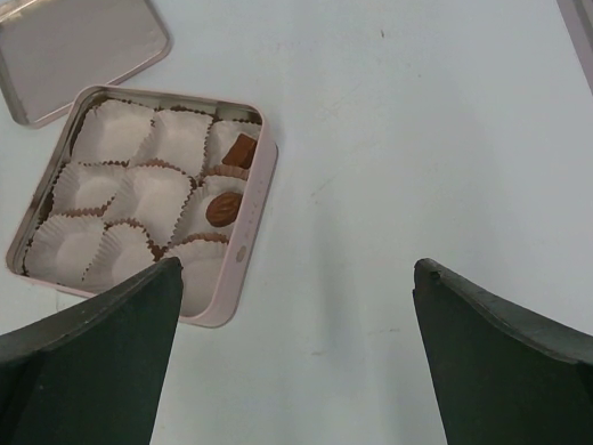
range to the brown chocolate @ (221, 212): 0.374 meters
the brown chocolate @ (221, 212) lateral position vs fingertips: 0.064 meters to the left
